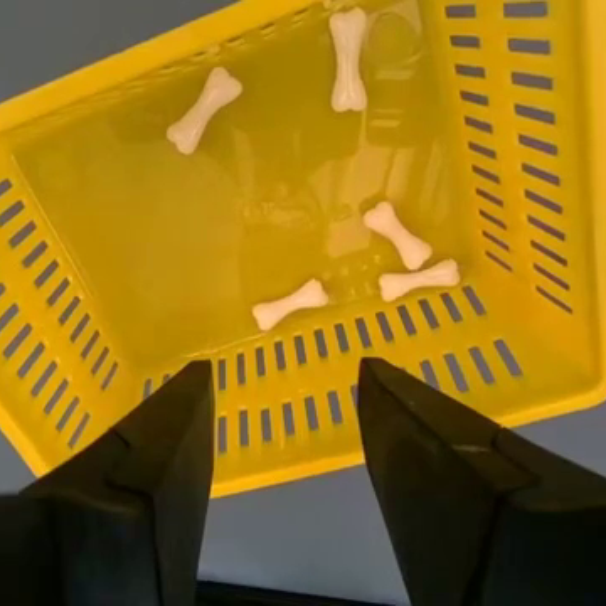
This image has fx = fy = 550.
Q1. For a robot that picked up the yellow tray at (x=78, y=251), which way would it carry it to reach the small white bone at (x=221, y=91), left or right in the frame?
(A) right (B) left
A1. (A)

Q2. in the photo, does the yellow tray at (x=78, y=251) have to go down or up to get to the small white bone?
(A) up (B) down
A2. (A)

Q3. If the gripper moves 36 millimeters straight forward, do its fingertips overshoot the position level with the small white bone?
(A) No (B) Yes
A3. (A)

